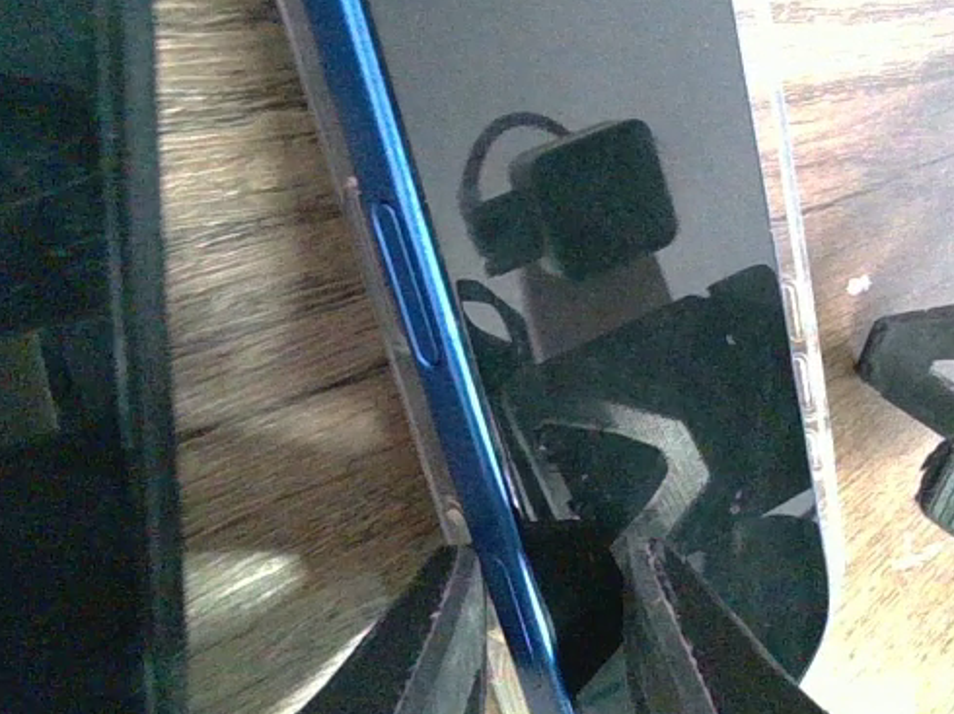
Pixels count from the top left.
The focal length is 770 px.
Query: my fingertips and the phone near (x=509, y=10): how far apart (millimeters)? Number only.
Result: 68
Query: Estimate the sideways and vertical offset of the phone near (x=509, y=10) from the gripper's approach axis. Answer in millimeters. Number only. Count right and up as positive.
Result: (-5, 66)
